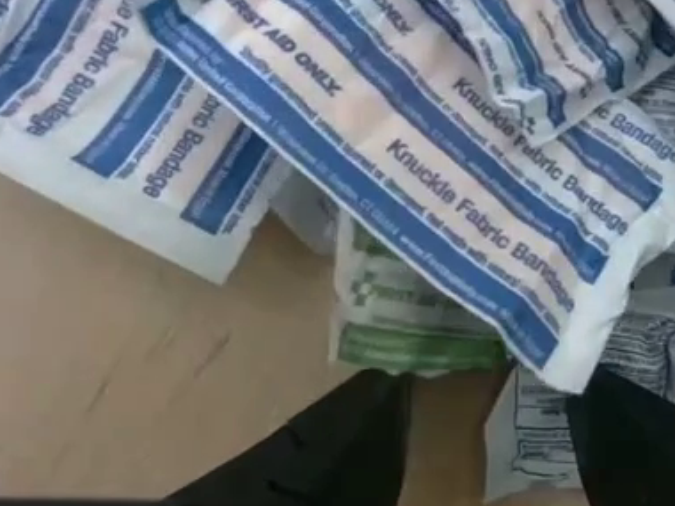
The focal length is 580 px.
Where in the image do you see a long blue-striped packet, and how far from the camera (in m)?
(563, 357), 0.082 m

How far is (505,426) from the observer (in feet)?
0.332

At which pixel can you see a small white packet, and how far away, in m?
[537, 437], 0.099 m

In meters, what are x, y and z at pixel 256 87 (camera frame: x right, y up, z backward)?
(-0.011, 0.024, -0.087)

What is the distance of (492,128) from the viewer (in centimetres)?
9.0

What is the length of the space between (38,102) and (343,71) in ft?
0.148

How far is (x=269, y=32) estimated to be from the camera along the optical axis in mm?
89

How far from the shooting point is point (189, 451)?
0.104m

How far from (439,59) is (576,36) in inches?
0.94

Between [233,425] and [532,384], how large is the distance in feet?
0.176

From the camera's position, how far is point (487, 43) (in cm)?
8.9

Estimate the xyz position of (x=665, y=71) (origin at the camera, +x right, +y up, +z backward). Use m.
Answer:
(0.057, 0.032, -0.094)

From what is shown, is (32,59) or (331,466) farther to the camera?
(32,59)

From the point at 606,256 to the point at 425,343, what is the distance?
0.032m

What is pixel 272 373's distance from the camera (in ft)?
0.344

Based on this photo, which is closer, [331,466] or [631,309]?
[331,466]

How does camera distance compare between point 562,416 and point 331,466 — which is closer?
point 331,466

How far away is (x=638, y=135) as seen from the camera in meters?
0.092

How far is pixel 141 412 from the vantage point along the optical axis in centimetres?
10.4

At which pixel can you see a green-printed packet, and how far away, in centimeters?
[412,345], 9.1 centimeters
